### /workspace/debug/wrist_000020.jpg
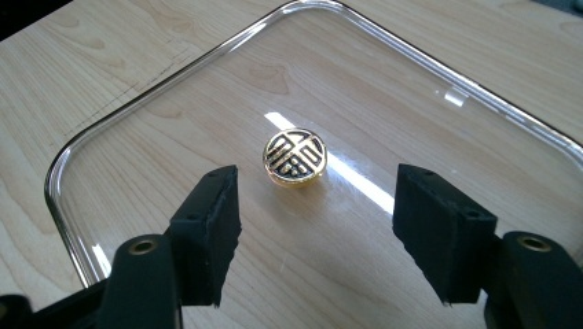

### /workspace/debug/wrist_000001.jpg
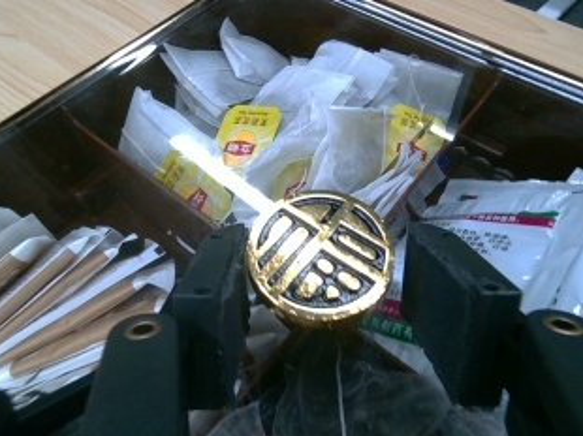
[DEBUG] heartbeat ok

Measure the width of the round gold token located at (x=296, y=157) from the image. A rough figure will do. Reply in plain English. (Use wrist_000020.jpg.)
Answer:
From the image, the width of the round gold token located at (x=296, y=157) is estimated at 32mm.
